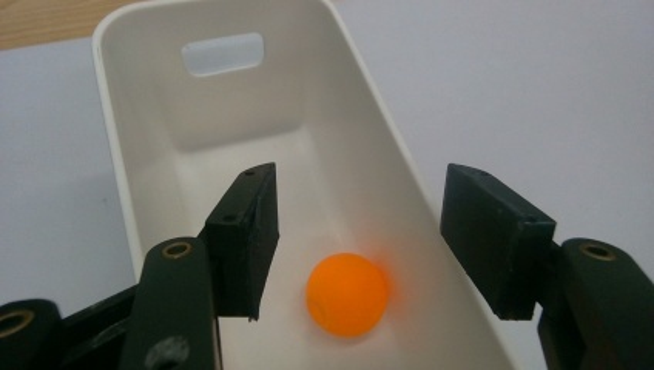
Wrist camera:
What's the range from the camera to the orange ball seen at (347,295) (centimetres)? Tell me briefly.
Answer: Roughly 17.5cm.
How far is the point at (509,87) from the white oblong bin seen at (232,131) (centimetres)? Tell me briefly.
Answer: Approximately 22.9cm.
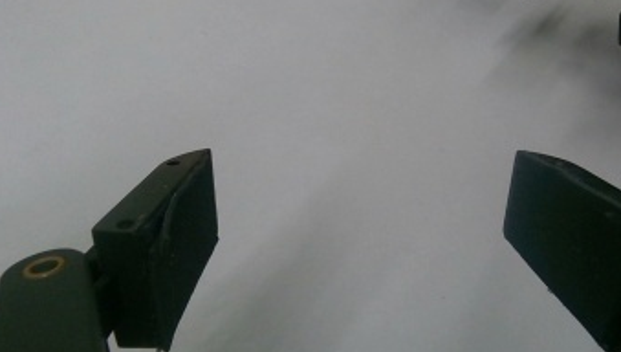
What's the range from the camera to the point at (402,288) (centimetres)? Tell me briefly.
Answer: Roughly 15.9cm.
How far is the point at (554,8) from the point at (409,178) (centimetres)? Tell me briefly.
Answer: Approximately 24.2cm.
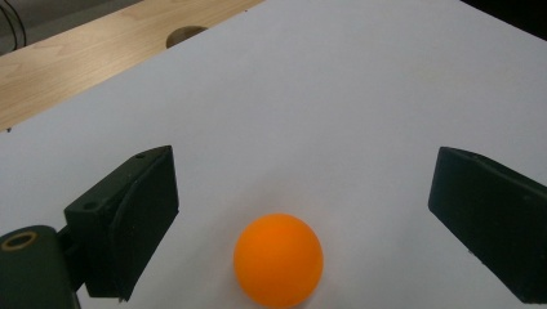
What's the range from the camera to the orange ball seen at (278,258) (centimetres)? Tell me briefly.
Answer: Roughly 11.4cm.
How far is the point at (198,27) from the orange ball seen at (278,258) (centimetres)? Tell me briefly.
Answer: Approximately 24.0cm.
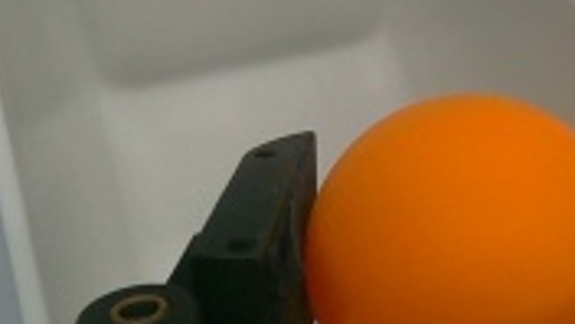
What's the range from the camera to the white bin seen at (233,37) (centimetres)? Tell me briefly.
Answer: Roughly 21.1cm.
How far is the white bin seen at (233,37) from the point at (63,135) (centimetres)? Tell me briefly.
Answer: Approximately 5.9cm.
